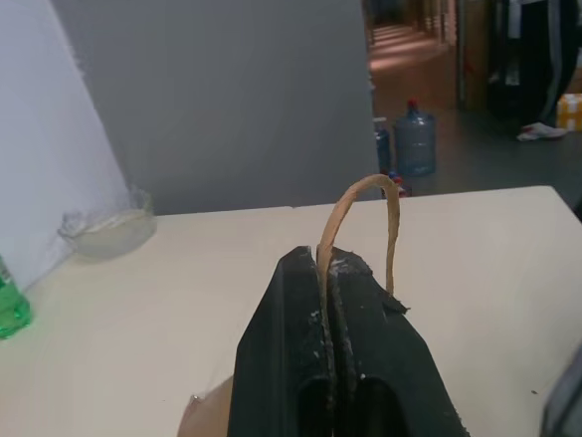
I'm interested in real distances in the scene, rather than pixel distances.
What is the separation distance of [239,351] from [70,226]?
0.741 m

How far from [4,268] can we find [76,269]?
0.487 feet

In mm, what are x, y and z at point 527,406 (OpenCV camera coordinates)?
(172, 137, 285)

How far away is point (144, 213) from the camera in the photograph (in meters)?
0.706

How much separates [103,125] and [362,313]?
0.860m

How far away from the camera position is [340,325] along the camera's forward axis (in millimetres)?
66

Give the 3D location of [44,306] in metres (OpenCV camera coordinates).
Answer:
(-0.361, 0.128, 0.565)

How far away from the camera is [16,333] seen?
0.517 m

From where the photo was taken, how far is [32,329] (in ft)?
1.692

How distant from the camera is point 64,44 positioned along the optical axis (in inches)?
28.55

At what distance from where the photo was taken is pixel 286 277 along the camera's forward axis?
7.7 centimetres

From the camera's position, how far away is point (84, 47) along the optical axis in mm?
732

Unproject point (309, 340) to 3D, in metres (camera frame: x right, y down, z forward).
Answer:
(0.003, 0.019, 0.062)

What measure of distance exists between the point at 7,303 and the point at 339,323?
58.8 centimetres

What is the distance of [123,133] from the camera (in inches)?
31.67

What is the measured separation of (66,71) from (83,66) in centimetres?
3.6

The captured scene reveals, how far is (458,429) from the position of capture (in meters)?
0.054

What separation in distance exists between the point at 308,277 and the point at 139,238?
660mm
